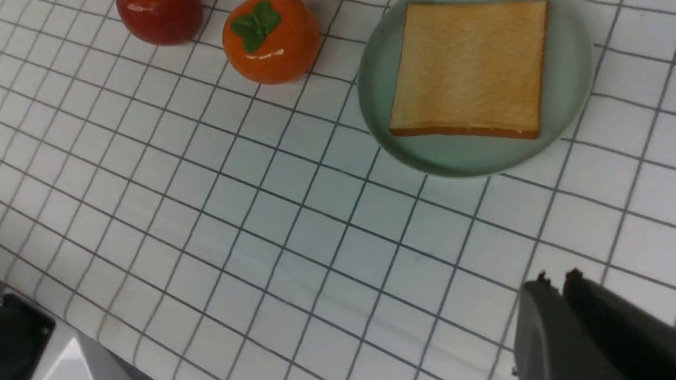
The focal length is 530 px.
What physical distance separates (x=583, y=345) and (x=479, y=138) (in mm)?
353

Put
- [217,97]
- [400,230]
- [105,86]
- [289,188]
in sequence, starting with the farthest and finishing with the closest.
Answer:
[105,86] > [217,97] > [289,188] > [400,230]

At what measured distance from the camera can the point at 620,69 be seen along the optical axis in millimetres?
404

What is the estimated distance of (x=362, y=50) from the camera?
1.621ft

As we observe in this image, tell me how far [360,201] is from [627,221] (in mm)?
200

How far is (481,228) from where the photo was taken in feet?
1.336

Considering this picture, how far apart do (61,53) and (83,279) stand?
0.953 feet

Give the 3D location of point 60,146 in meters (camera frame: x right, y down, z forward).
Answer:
(-0.312, -0.048, 0.610)

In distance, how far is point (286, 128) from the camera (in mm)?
501

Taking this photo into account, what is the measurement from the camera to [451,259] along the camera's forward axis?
1.343 feet

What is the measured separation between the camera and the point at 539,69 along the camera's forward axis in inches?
15.62

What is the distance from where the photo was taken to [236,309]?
0.467 meters

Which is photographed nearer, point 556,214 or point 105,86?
point 556,214

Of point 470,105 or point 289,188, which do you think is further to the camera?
point 289,188

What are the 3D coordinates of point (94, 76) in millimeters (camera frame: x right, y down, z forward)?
(-279, -130, 622)

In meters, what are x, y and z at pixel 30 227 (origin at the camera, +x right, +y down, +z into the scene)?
(-0.336, 0.041, 0.592)

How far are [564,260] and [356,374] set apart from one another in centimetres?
17.7

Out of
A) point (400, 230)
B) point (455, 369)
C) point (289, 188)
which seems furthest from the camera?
point (289, 188)

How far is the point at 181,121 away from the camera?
0.552 metres

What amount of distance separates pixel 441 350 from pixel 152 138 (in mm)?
361

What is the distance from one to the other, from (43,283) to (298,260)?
293mm

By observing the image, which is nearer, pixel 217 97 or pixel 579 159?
pixel 579 159

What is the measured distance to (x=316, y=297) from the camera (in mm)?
442
